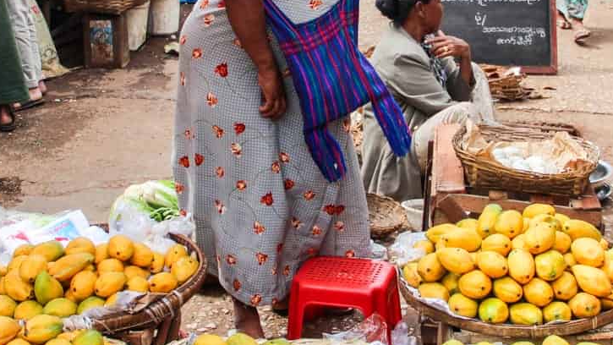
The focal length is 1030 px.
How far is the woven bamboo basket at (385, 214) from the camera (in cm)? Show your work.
Opposite edges: (386, 197), (386, 241)
True size ≈ 18.6 cm
Apparent size = 241 - 197 = 44 px
Distance = focal length * true size / apparent size = 1030 * 18.6 / 44 = 435.4 cm
